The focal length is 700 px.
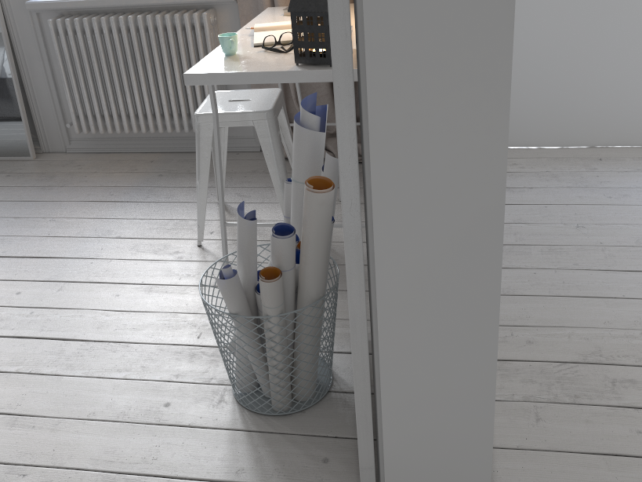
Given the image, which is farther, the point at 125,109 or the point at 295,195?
the point at 125,109

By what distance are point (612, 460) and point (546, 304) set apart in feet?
2.18

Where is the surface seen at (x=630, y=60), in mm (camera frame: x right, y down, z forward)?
(1424, -827, 3170)

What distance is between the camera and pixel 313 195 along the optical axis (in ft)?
5.14

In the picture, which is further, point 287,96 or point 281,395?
point 287,96

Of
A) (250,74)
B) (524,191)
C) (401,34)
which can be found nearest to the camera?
(401,34)

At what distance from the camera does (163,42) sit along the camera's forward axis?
338cm

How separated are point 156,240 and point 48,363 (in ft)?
2.64

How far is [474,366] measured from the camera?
1.34 metres

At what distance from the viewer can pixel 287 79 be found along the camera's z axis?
207 cm

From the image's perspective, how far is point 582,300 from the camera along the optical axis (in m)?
2.25

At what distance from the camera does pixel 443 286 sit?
49.7 inches

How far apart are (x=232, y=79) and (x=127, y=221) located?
117 cm

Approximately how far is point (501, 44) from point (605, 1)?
239 cm

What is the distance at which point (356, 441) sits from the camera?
5.85ft

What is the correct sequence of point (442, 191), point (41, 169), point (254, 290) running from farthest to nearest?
point (41, 169) > point (254, 290) > point (442, 191)

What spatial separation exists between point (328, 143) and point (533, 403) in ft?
6.11

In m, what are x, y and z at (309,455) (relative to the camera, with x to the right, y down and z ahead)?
(-0.03, 0.54, 1.75)

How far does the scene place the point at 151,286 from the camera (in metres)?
2.53

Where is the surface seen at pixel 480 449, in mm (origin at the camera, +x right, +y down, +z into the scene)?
(328, 427, 1433)

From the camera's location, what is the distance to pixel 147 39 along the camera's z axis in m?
3.42

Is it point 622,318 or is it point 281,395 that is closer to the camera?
point 281,395

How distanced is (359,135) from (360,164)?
14 cm
